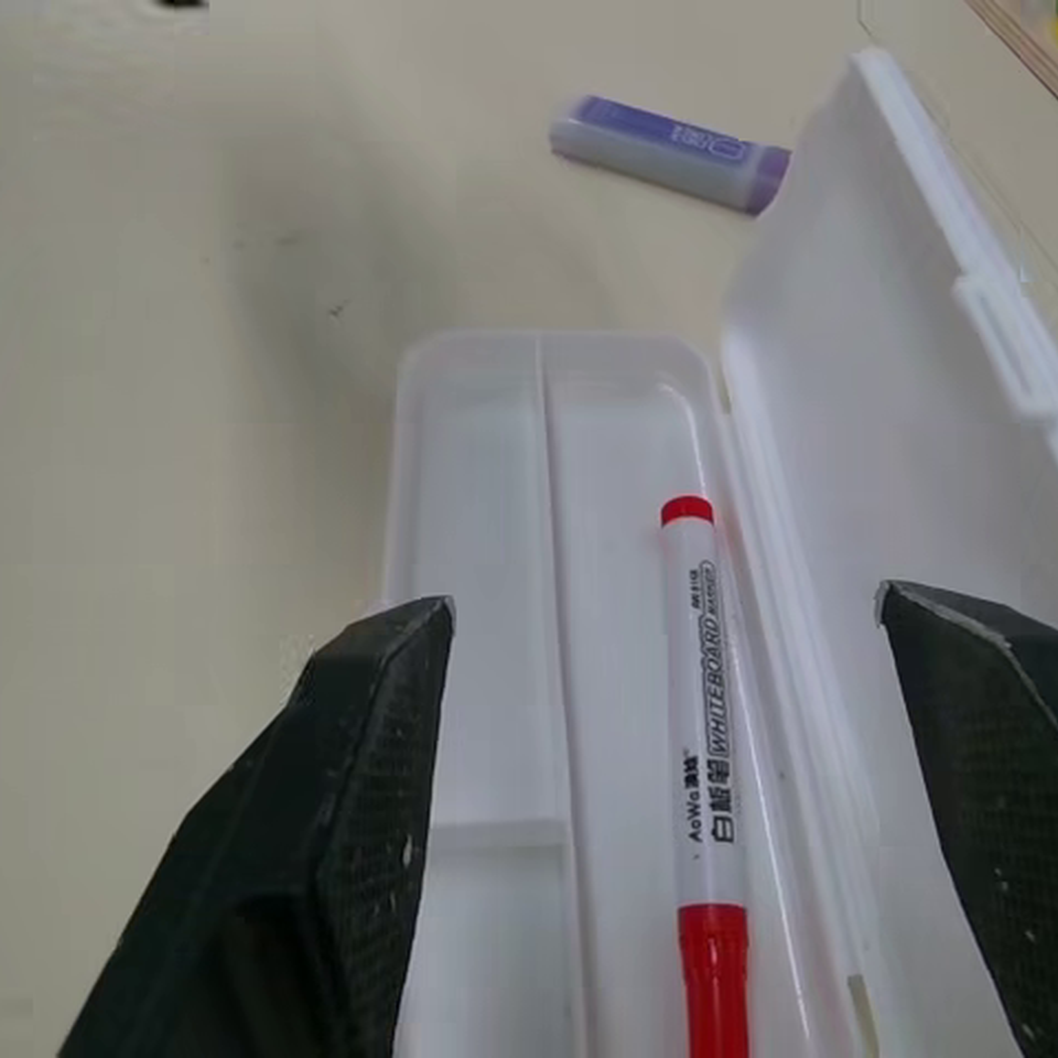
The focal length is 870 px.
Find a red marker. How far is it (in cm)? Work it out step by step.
Pixel: (702, 726)
Opposite edges: (675, 778), (734, 776)
Size in pixels = √((734 - 675)² + (778 - 776)²) = 59 px
Actual size ≈ 1.2 cm
Depth = focal length × actual size / size in pixels = 870 × 1.2 / 59 = 17.7 cm
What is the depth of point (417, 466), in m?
0.222
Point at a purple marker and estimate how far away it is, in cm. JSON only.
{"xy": [693, 159], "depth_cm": 29.6}
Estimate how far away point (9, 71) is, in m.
0.306
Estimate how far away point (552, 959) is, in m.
0.161
